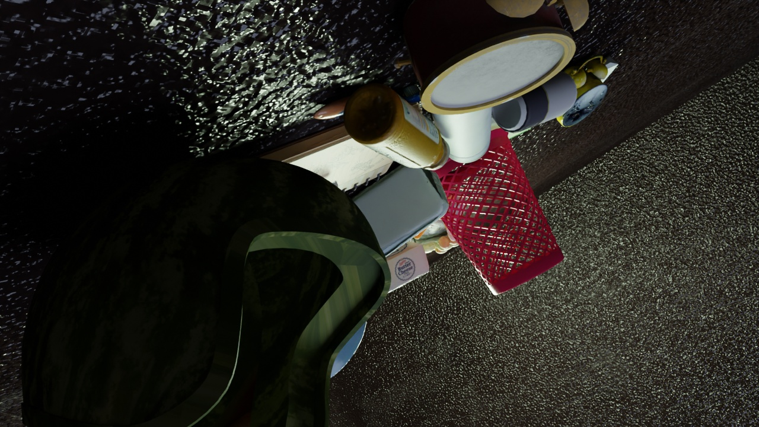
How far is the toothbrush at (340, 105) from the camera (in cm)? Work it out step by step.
Opposite edges: (315, 111), (420, 100)
Real size parallel to the image plane ~ 9.9 cm
Size in pixels = sqrt((420 - 315)**2 + (111 - 100)**2) = 106 px
Focal length ~ 540 px
Depth = focal length * real size / size in pixels = 540 * 9.9 / 106 = 50.4 cm
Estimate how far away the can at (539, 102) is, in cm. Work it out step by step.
Opposite edges: (498, 126), (575, 86)
Real size parallel to the image plane ~ 11.7 cm
Size in pixels = sqrt((575 - 498)**2 + (126 - 86)**2) = 87 px
Depth = focal length * real size / size in pixels = 540 * 11.7 / 87 = 72.6 cm
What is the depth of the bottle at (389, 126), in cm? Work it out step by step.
Opposite edges: (351, 95), (440, 167)
Real size parallel to the image plane ~ 11.3 cm
Size in pixels = sqrt((440 - 351)**2 + (167 - 95)**2) = 114 px
Depth = focal length * real size / size in pixels = 540 * 11.3 / 114 = 53.5 cm
